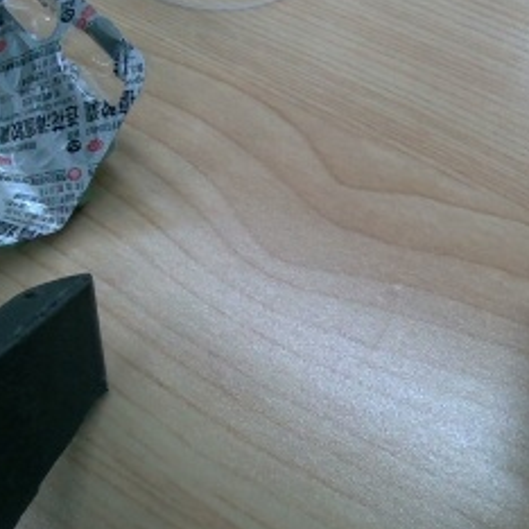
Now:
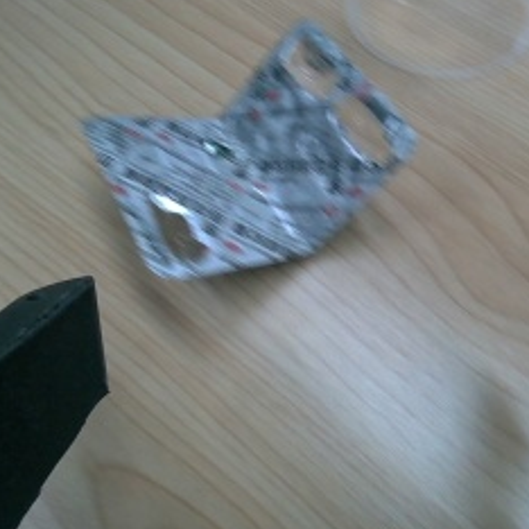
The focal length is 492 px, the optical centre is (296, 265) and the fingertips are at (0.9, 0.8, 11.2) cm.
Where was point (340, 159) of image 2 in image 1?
[73, 107]
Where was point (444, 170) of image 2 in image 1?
[231, 111]
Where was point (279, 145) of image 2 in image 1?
[12, 105]
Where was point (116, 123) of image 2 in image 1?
out of view
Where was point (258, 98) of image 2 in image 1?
out of view
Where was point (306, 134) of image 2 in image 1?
[37, 85]
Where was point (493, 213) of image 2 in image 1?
[290, 152]
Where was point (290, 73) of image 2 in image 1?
[10, 13]
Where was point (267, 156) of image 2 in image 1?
[3, 122]
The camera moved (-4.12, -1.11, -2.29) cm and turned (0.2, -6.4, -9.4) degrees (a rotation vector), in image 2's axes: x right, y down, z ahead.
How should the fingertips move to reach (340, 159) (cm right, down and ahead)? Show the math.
In image 1: (73, 107)
Lens distortion: small
With the camera's turn undone = (73, 107) rotated by (-0.2, 6.4, 9.4) degrees = (163, 87)
Parallax in x = 163 - 340 = -177 px
Pixels from centre = 163 - 296 = -133 px
Depth = (focal length × move right - pixels from centre × move ahead) / parallax = (492 × (-4.12) - (-133) × (-2.29)) / (-177) = (-2027.04 - 304.57) / (-177) = -2331.61 / (-177) = 13.2 cm
Right of the camera = (x - centre x) × depth / focal length = (340 - 296) × 13.2 / 492 = 1.2 cm
Down from the camera = (y - centre y) × depth / focal length = (159 - 265) × 13.2 / 492 = -2.8 cm
From the fingertips = (right, down, depth) - fingertips = (1.2, -2.8, 13.2) - (0.9, 0.8, 11.2) = (0.3, -3.6, 2.0) cm
Between the fingers? no
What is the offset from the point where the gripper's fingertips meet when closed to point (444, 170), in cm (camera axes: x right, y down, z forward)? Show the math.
In image 1: (231, 111)
Lens distortion: small
With the camera's turn undone = (231, 111) rotated by (-0.2, 6.4, 9.4) degrees = (312, 110)
Parallax in x = 312 - 444 = -132 px
Pixels from centre = 312 - 296 = 16 px
Depth = (focal length × move right - pixels from centre × move ahead) / parallax = (492 × (-4.12) - 16 × (-2.29)) / (-132) = (-2027.04 - (-36.64)) / (-132) = -1990.4 / (-132) = 15.1 cm
Right of the camera = (x - centre x) × depth / focal length = (444 - 296) × 15.1 / 492 = 4.5 cm
Down from the camera = (y - centre y) × depth / focal length = (170 - 265) × 15.1 / 492 = -2.9 cm
From the fingertips = (right, down, depth) - fingertips = (4.5, -2.9, 15.1) - (0.9, 0.8, 11.2) = (3.6, -3.7, 3.9) cm
Between the fingers? no
